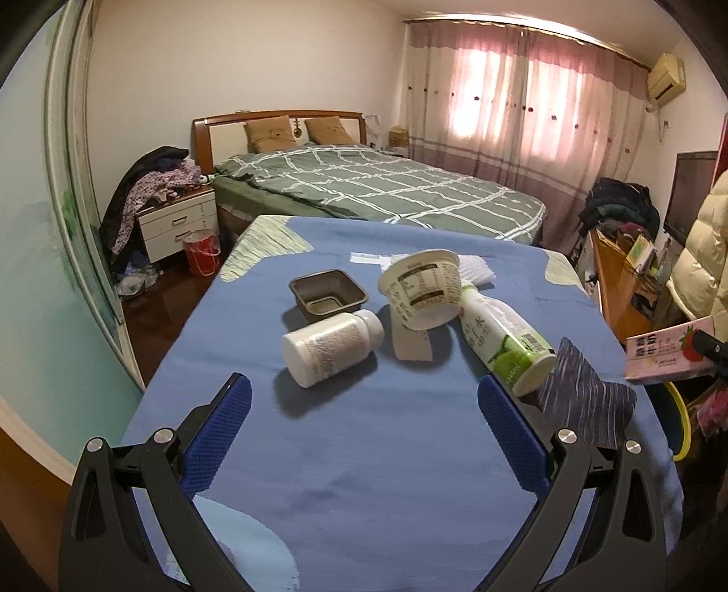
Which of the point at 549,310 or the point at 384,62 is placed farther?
the point at 384,62

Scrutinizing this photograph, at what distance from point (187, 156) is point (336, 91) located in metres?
1.705

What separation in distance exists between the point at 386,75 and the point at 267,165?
228.1 centimetres

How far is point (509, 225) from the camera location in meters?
1.189

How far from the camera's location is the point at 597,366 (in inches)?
10.25

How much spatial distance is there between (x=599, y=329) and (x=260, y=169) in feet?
6.406

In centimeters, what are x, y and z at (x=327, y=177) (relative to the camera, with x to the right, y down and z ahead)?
(-22.5, -73.9, 162.9)

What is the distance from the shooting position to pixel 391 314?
1.052ft

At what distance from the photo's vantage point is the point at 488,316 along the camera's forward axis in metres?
0.250

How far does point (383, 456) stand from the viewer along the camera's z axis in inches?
7.22

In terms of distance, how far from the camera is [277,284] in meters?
0.348

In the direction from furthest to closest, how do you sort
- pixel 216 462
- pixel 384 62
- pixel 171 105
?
pixel 384 62 → pixel 171 105 → pixel 216 462

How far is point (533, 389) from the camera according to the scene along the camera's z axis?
22.2 centimetres

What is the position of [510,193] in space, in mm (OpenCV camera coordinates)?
(1140, -804, 1873)

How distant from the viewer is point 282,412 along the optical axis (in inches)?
8.12

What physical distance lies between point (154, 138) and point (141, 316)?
132.1 cm

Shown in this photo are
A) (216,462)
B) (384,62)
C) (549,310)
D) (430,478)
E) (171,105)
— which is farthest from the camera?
(384,62)

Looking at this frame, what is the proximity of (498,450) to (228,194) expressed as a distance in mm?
1923

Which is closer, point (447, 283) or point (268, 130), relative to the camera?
point (447, 283)

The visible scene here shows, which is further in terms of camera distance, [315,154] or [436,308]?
[315,154]

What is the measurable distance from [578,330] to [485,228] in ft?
2.888

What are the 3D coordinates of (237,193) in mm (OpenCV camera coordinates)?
(-779, -634, 1527)

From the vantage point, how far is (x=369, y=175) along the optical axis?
5.783 ft
